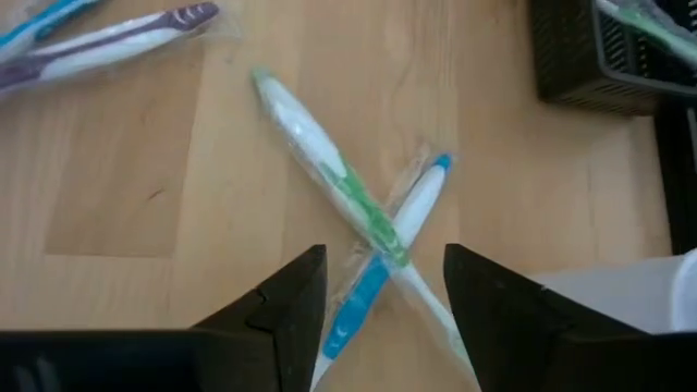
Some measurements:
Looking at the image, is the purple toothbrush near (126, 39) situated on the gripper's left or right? left
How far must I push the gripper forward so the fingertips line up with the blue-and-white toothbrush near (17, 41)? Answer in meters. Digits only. 0.06
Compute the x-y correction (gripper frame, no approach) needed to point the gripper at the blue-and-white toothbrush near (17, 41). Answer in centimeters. 15 left, 7 up
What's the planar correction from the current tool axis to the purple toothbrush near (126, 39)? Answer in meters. 0.11 left, 0.07 up
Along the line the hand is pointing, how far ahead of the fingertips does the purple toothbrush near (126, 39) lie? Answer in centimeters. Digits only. 7
